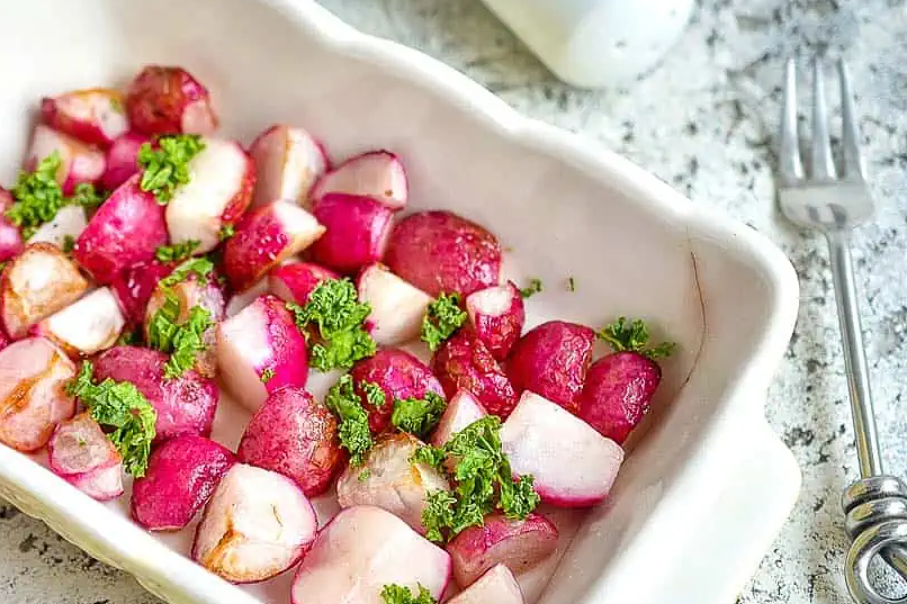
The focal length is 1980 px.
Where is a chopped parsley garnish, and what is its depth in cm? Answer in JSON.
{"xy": [117, 415], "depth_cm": 46.6}
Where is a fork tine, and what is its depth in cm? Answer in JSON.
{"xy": [819, 129], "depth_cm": 52.6}
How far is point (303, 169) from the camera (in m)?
0.504
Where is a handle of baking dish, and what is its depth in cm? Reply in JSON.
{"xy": [723, 546], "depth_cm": 42.4}
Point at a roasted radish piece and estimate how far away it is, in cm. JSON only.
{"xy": [364, 580], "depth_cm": 44.0}
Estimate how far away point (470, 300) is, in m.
0.482
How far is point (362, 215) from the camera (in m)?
0.493
